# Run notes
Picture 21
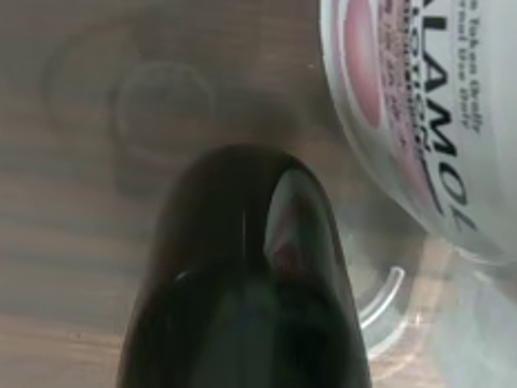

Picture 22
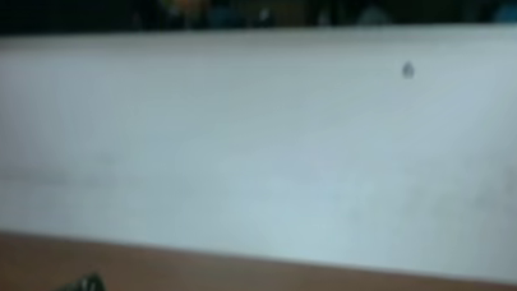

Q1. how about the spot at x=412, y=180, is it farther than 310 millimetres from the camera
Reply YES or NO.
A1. YES

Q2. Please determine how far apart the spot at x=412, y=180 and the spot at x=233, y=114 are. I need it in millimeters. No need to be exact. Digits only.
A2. 306

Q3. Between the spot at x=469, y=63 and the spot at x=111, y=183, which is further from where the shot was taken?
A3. spot at x=111, y=183

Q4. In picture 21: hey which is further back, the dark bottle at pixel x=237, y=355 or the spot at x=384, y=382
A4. spot at x=384, y=382

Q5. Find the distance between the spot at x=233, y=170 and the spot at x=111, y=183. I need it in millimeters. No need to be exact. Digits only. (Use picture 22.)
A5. 251

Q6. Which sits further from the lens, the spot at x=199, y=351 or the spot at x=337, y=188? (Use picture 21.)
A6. spot at x=337, y=188

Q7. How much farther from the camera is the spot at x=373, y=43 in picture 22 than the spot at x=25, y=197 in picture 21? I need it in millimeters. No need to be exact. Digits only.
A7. 423

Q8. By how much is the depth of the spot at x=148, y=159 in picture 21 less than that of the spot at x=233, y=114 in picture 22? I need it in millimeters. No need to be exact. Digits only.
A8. 529

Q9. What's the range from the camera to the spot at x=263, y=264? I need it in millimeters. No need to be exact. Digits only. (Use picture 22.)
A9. 729

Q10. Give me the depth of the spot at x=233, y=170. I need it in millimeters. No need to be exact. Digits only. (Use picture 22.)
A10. 716

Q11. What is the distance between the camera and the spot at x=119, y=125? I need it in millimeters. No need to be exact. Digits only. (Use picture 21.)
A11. 157

